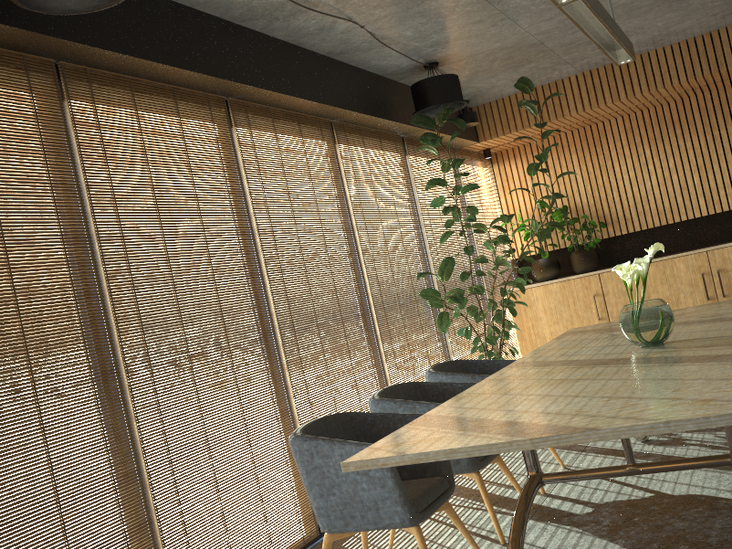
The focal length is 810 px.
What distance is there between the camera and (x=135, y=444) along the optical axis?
4200 mm

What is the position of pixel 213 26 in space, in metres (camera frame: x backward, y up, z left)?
(-5.18, 1.57, 0.97)

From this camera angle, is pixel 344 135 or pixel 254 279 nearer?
pixel 254 279

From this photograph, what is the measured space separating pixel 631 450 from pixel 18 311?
9.06 ft

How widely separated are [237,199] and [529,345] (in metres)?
5.59

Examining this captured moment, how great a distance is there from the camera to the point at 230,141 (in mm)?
5517

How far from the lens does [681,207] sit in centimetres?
967

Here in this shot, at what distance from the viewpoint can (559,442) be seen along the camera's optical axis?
266 cm

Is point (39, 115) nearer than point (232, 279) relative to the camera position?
Yes

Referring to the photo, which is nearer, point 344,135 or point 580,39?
point 344,135

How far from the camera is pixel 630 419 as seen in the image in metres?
2.65

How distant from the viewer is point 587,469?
132 inches

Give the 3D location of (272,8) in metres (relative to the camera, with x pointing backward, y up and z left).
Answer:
(-5.31, 1.73, 0.61)

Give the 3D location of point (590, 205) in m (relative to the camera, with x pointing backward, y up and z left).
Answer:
(-10.16, 0.87, -2.85)

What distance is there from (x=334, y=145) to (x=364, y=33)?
3.42 feet

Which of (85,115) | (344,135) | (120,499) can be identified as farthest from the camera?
(344,135)

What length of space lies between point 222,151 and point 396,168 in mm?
3065

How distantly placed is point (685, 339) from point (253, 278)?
2731mm

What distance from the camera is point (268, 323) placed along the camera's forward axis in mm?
5467

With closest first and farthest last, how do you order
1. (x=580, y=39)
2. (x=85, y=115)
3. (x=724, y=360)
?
(x=724, y=360)
(x=85, y=115)
(x=580, y=39)

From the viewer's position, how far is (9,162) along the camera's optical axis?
12.8 feet

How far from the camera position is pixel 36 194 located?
3.99 meters

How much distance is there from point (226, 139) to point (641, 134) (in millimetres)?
6358
